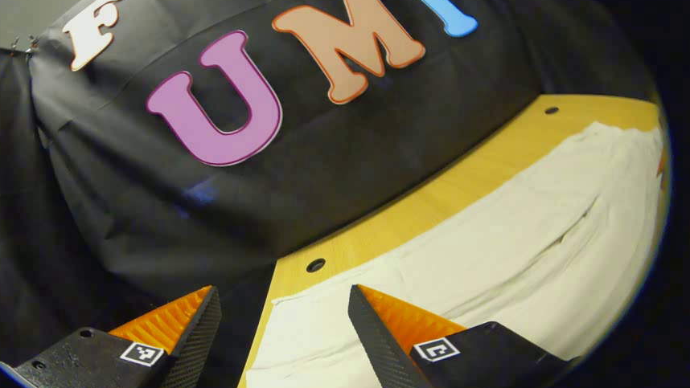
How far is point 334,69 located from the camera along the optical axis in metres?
0.565

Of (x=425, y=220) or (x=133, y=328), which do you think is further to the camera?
(x=425, y=220)

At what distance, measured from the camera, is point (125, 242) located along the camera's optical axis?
52.3 cm

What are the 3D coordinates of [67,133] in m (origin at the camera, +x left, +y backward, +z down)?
(0.762, -0.379, -0.187)

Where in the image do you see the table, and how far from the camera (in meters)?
(437, 190), 0.658 meters

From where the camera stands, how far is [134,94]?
438mm

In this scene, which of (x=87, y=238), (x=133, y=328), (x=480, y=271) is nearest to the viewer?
(x=133, y=328)

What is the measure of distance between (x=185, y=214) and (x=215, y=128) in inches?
10.83

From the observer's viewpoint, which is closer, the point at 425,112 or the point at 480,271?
the point at 480,271

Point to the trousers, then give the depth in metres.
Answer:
[494,246], 0.375 metres

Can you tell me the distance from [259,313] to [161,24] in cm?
101.7

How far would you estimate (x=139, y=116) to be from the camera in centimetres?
46.2

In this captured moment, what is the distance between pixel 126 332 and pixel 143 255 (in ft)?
2.303

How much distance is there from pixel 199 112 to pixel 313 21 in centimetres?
38.9

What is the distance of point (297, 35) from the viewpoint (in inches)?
19.98

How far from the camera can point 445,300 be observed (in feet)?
1.103

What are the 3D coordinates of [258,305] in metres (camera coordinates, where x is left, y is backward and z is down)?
(0.249, -0.706, 0.405)

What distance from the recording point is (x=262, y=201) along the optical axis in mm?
643

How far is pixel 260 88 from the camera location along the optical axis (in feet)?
1.741
